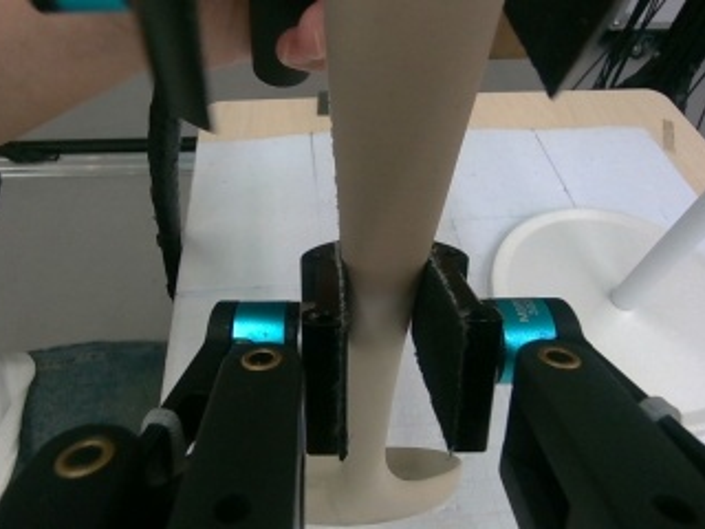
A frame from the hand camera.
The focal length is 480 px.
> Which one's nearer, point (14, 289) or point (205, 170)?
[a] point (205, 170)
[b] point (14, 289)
a
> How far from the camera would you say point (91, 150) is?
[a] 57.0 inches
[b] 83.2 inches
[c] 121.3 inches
a
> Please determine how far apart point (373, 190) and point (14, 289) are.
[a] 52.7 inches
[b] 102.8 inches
a
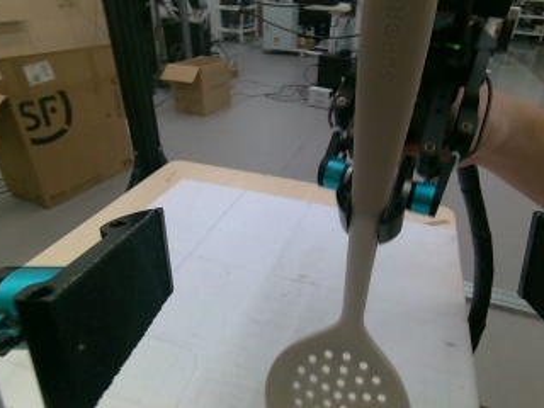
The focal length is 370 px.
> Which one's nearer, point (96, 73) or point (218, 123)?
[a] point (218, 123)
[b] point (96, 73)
b
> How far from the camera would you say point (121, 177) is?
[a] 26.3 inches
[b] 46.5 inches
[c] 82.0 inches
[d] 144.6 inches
c
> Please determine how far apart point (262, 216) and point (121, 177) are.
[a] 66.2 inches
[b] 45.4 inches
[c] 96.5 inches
a
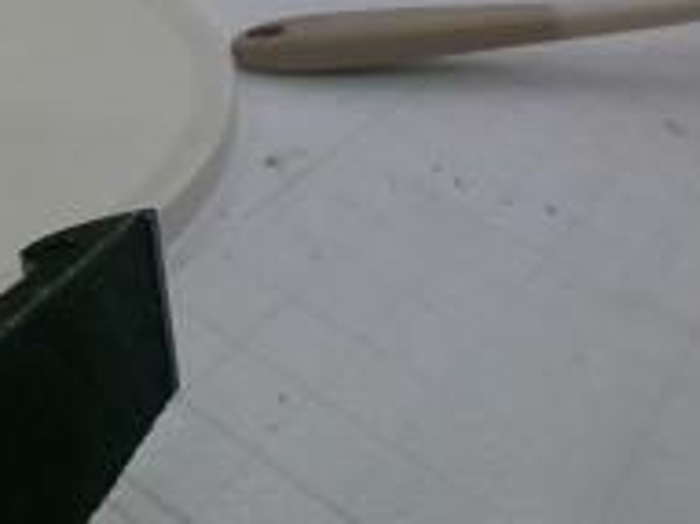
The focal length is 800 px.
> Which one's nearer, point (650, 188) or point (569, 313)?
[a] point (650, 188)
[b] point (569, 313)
b
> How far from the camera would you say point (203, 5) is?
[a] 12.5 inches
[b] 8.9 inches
a
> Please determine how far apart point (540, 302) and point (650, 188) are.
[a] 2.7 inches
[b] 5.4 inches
a
